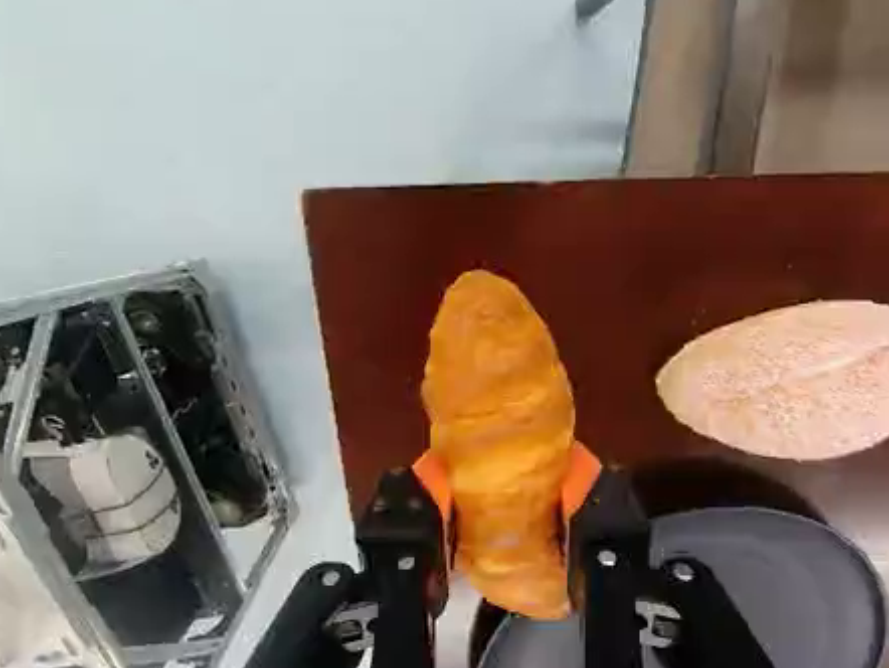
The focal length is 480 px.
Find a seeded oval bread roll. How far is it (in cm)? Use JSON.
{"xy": [811, 381], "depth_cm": 18.1}
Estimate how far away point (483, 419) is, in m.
0.150
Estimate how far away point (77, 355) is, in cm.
58.0
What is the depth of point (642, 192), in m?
0.208
